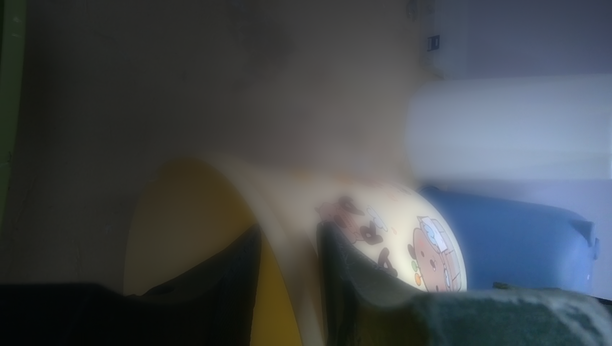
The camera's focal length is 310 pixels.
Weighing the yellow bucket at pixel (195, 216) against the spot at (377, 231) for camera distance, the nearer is the spot at (377, 231).
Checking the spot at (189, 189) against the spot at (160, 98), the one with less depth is the spot at (189, 189).
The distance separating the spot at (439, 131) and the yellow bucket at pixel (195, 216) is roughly 46.0 cm.
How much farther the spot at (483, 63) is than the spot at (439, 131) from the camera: 14.7 cm.
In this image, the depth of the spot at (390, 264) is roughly 19.1 cm.
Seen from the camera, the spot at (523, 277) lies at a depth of 44.4 cm.
